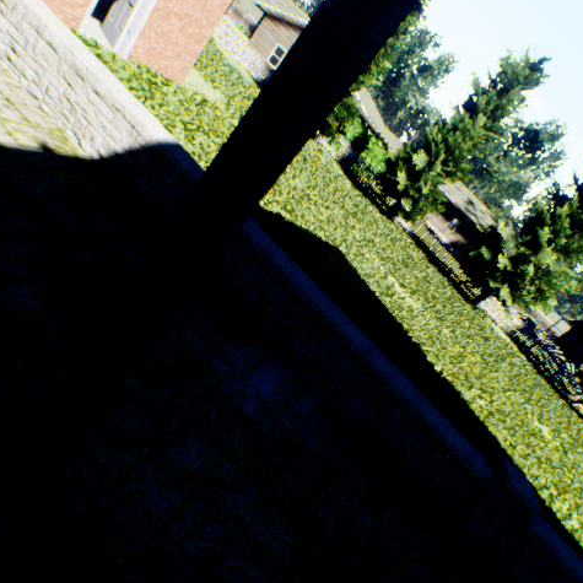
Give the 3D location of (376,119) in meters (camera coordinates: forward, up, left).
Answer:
(39.18, 16.62, -8.43)

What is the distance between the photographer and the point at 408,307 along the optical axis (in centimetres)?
1058

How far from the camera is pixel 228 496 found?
268cm

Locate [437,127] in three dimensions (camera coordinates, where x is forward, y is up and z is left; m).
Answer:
(21.23, 8.75, -7.91)

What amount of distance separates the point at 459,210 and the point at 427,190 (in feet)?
83.8

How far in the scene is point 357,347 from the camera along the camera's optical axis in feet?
13.3

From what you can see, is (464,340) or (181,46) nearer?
(181,46)

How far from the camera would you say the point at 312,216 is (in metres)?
10.4

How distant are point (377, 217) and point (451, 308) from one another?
6.69m

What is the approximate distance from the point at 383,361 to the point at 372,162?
3218 centimetres

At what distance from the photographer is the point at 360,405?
4.20 m

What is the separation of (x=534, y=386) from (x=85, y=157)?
18.9 meters

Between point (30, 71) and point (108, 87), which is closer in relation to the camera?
point (108, 87)

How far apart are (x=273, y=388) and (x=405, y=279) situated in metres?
10.5

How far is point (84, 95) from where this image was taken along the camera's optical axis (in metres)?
4.73

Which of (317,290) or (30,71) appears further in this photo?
(30,71)

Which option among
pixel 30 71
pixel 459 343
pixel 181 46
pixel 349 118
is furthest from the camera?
pixel 349 118

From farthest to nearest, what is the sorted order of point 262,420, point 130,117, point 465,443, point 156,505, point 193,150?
1. point 193,150
2. point 130,117
3. point 465,443
4. point 262,420
5. point 156,505

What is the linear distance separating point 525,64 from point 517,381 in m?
15.9

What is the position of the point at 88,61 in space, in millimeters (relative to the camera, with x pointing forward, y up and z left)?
(4660, 2466, 2171)

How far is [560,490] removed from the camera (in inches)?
324

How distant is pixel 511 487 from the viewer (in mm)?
3688

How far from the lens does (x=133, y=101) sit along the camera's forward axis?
15.2 ft
